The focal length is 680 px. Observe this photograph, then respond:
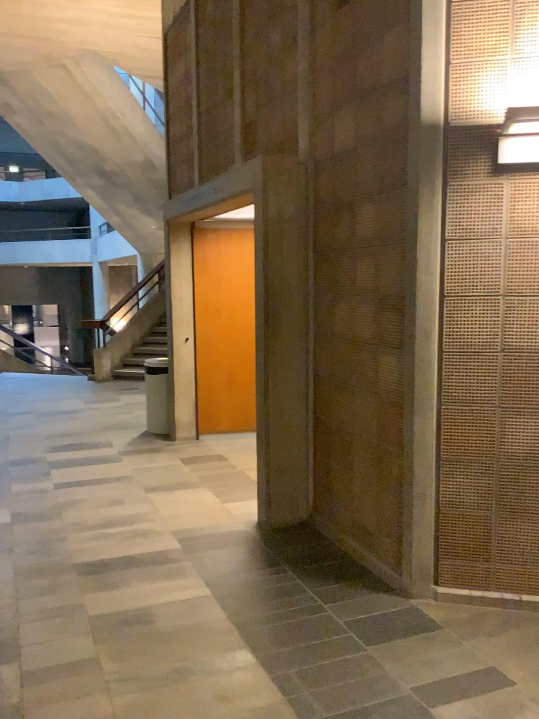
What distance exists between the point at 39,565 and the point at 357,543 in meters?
1.73

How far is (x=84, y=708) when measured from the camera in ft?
7.94

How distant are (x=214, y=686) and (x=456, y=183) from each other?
91.7 inches

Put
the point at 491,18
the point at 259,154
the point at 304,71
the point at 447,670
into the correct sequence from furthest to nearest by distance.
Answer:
the point at 259,154 > the point at 304,71 > the point at 491,18 > the point at 447,670

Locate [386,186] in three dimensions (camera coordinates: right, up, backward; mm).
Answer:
(568, 840, -3294)

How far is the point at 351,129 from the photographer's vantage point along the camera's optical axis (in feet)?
11.7

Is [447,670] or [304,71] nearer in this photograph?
[447,670]

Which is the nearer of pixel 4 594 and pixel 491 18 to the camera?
pixel 491 18

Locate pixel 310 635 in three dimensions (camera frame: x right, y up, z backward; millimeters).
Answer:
(176, -1196, -2930)

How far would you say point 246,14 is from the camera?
4836 millimetres

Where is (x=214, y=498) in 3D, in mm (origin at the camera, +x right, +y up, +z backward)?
(-390, -989, -4804)

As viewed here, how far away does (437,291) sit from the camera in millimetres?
3091

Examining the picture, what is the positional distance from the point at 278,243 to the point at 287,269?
162mm

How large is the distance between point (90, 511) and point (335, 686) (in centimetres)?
240

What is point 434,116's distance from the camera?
9.83 ft

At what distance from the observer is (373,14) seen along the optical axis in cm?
329

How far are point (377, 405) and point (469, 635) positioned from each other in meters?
1.15

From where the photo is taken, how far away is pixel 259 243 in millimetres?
4096

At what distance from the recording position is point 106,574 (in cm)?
351

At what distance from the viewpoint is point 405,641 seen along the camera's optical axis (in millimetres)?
2872

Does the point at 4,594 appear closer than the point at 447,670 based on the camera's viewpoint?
No

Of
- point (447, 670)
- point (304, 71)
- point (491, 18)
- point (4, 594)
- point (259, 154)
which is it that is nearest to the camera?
point (447, 670)

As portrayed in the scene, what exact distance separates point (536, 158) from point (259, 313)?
1816 millimetres
